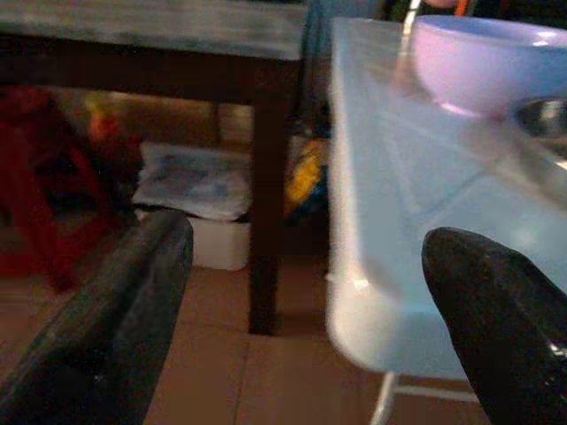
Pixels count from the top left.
Input: Is the point at (461, 215) or is the point at (474, 386) the farther one from the camera? Tell me briefly.
Output: The point at (461, 215) is deeper.
Input: farther from camera: the point at (353, 58) or the point at (126, 116)? Tell me briefly.
Output: The point at (126, 116) lies farther out.
Input: Of the point at (100, 130) and the point at (513, 83), which sits deeper in the scene? Tell me briefly.
Output: The point at (100, 130) is more distant.
Input: Estimate how far the point at (126, 116) lies from the point at (100, 130) in the physical scene. Tell me briefly.
Output: Roughly 13.1 centimeters.
Input: Find the depth of the point at (275, 167). Tell me briefly.
Output: Close to 61.0 centimeters.
Input: Using depth, how far is the point at (513, 83) from the point at (461, 215)? Tell me briefly.
Output: About 13.7 centimeters, straight-line.
